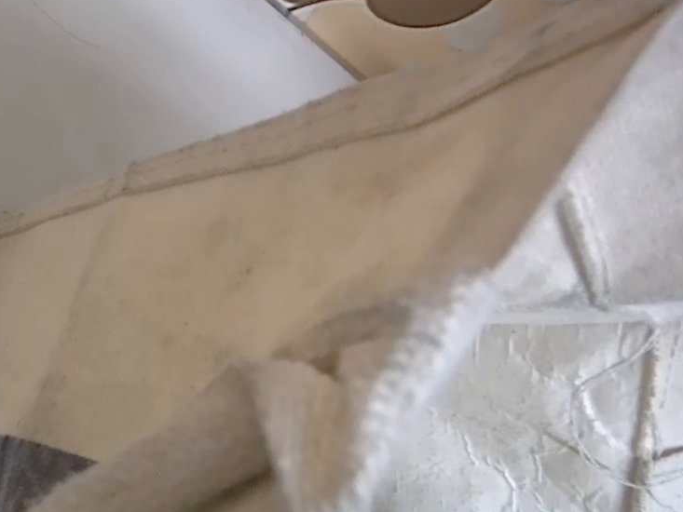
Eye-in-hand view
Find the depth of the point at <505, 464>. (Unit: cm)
27.7cm
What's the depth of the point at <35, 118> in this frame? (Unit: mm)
353mm
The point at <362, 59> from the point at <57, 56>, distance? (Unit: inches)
15.6in
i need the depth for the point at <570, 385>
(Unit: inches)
10.2in
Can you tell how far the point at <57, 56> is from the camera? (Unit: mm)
380mm
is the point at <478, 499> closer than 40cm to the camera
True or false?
true
